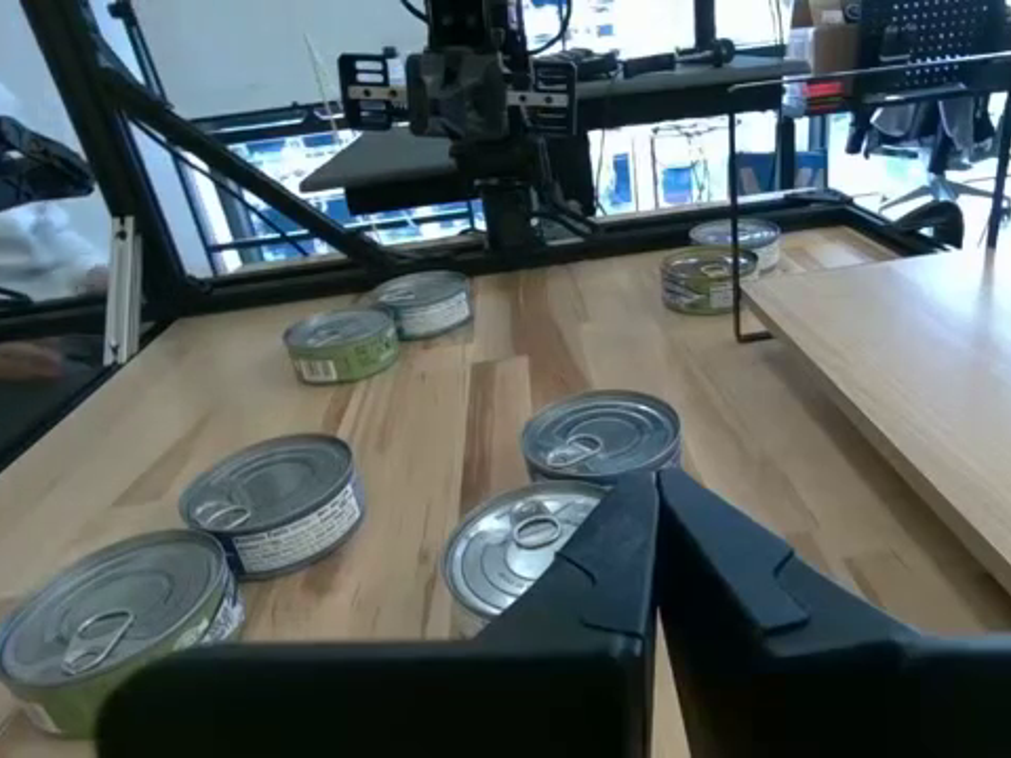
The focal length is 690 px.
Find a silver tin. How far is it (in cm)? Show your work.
Pixel: (605, 434)
Edge pixels: (521, 437), (679, 437)
Apparent span = 679 − 521 = 158 px
Physical span ≈ 8.3 cm
Depth = focal length × physical span / apparent span = 690 × 8.3 / 158 = 36.2 cm
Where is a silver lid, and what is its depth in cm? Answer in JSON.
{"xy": [506, 544], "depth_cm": 29.4}
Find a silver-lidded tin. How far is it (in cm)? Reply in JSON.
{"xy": [276, 502], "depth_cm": 34.0}
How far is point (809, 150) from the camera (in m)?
3.099
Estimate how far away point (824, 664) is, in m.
0.048
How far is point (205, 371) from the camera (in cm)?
57.4
